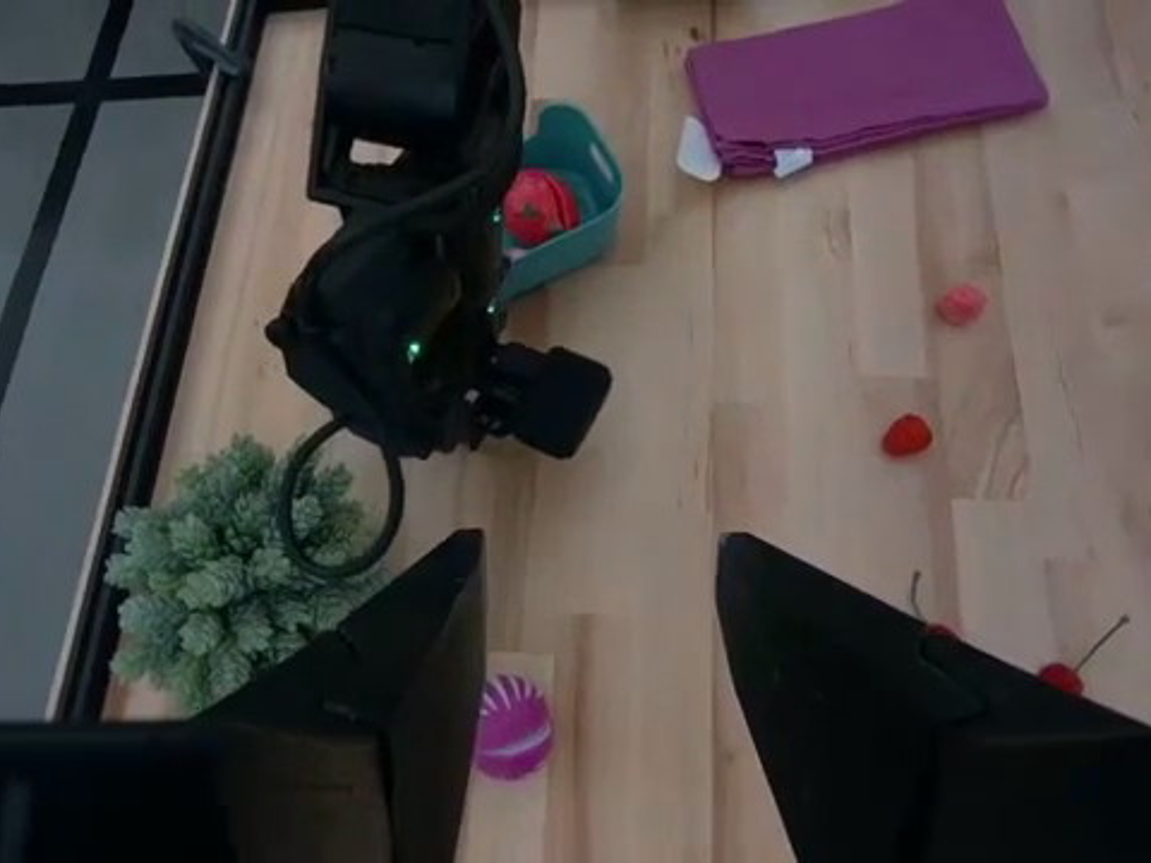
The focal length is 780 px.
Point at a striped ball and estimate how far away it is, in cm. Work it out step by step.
Pixel: (516, 717)
Endpoints: (513, 674), (513, 777)
Apparent size = 777 - 674 = 103 px
Real size ≈ 5.5 cm
Depth = focal length · real size / apparent size = 780 · 5.5 / 103 = 41.7 cm
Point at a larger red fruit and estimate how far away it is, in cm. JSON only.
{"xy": [538, 202], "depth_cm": 51.9}
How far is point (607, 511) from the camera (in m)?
0.486
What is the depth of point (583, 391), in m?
0.428
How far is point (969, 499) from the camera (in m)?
0.457
